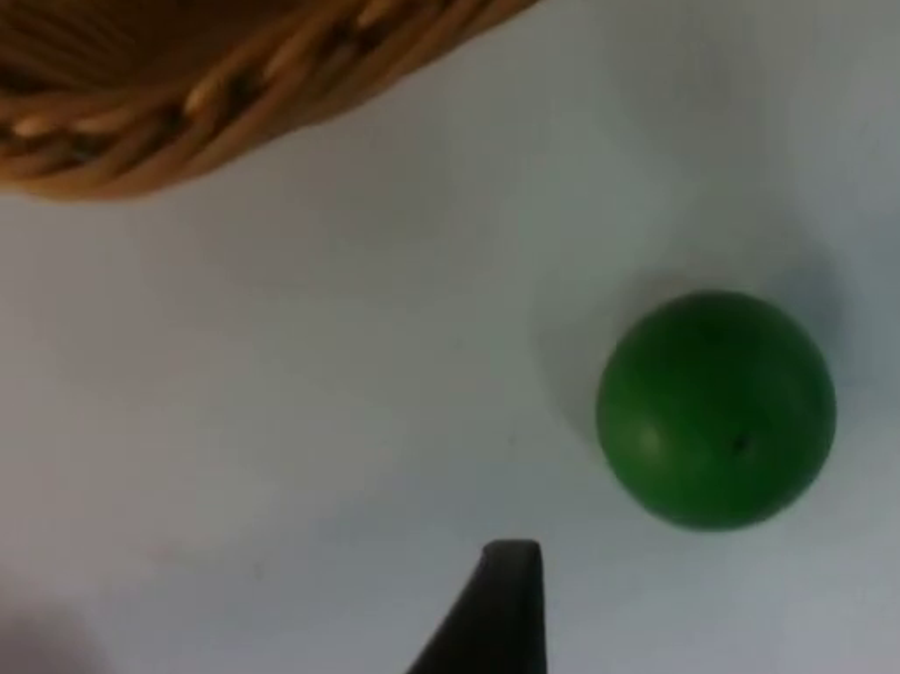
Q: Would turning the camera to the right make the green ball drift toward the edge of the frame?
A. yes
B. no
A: B. no
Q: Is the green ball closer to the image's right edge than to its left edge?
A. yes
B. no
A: A. yes
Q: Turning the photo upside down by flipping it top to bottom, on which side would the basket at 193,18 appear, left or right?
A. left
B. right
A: A. left
